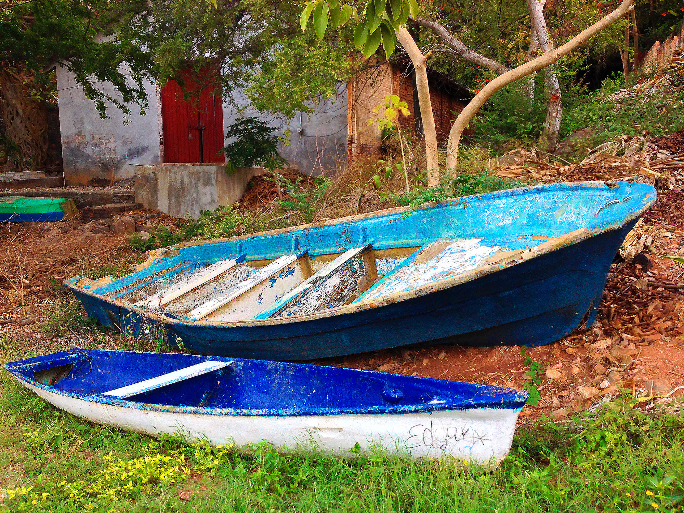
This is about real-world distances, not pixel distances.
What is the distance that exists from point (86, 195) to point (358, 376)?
8.70 m

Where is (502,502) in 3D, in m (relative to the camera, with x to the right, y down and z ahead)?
(0.67, 1.03, 2.06)

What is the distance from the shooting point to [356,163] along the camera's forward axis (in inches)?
340

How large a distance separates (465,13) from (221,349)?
8891 millimetres

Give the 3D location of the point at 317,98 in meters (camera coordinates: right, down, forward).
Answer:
(-0.41, -2.62, 8.16)

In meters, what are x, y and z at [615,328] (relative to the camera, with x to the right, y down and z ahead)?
(1.94, 0.51, 3.49)

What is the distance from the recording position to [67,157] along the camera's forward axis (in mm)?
11531

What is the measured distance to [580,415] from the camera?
2762mm

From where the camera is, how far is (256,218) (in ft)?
24.5

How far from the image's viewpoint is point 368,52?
96.1 inches

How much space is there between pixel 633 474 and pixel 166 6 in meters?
9.39

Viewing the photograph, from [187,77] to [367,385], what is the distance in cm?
861

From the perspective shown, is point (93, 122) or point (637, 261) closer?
point (637, 261)

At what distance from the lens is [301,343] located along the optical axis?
3854 mm

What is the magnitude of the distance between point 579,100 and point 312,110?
5691 mm

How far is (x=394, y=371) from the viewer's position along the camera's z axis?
3947 mm

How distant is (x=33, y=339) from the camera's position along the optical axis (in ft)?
17.3

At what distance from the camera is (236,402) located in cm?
352

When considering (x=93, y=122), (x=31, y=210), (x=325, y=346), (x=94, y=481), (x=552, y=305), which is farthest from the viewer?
(x=93, y=122)

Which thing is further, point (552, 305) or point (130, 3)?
point (130, 3)

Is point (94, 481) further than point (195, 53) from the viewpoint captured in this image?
No

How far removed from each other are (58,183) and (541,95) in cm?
1094

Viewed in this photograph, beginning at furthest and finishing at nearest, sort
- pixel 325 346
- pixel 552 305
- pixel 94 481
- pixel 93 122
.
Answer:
pixel 93 122 > pixel 325 346 > pixel 552 305 > pixel 94 481
